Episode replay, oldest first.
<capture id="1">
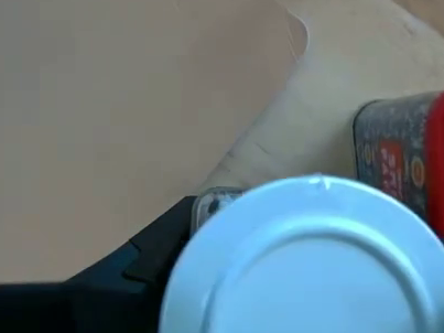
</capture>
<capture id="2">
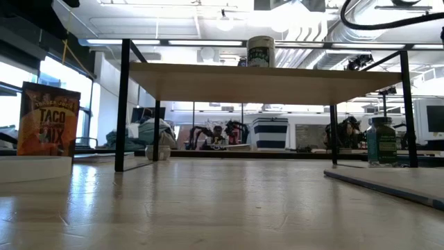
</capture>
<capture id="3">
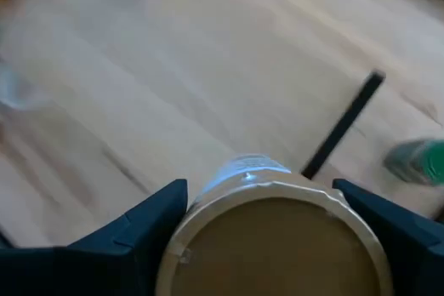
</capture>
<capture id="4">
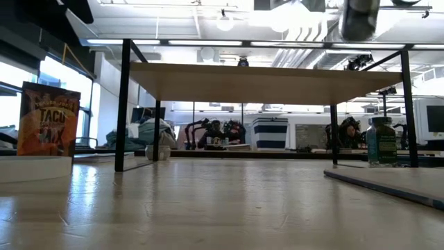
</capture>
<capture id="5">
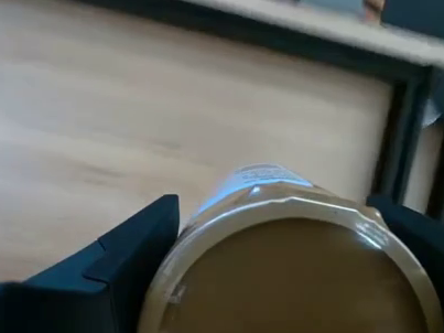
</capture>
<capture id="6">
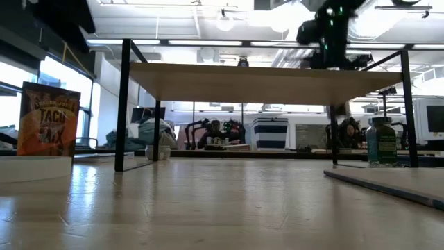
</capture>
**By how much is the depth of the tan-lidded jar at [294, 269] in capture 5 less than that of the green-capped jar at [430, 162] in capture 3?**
20.6 centimeters

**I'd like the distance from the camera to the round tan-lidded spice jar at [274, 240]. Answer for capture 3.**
6.9 centimeters

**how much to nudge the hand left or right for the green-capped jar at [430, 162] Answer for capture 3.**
right 18.3 centimeters

